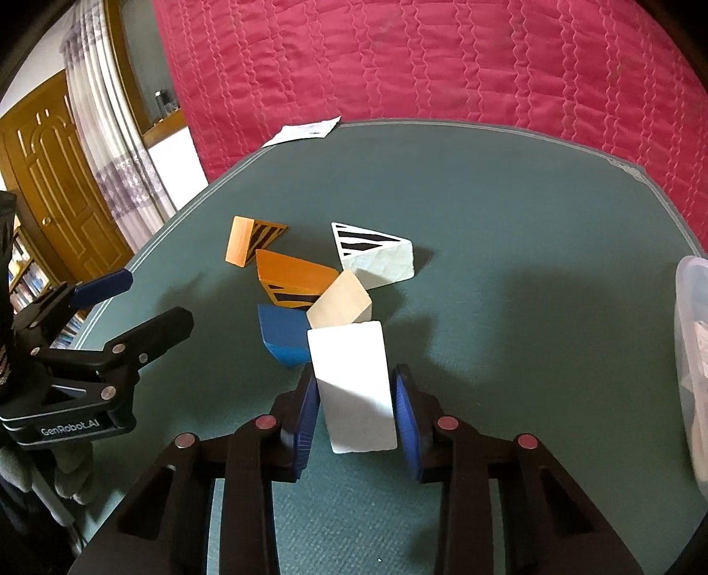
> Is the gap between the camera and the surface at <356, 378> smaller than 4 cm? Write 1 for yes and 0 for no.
0
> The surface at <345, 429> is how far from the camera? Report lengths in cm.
Around 10.7 cm.
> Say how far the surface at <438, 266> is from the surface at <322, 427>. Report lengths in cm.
The distance is about 12.1 cm.
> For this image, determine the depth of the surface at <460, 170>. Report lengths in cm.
Roughly 25.9 cm from the viewpoint.
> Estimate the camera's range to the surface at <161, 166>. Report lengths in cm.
130.0 cm or so.
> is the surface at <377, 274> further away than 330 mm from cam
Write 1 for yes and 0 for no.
0
